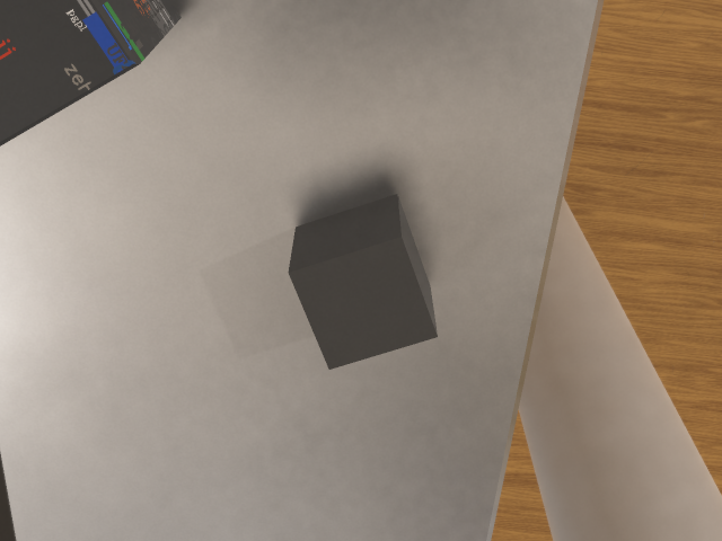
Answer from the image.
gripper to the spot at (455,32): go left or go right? right
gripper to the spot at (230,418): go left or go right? left
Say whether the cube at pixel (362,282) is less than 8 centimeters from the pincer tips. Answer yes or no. no
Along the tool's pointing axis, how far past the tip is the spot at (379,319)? 12.4 centimeters
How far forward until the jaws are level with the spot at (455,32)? 15.2 centimeters
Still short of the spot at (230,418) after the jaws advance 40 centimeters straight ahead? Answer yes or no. no
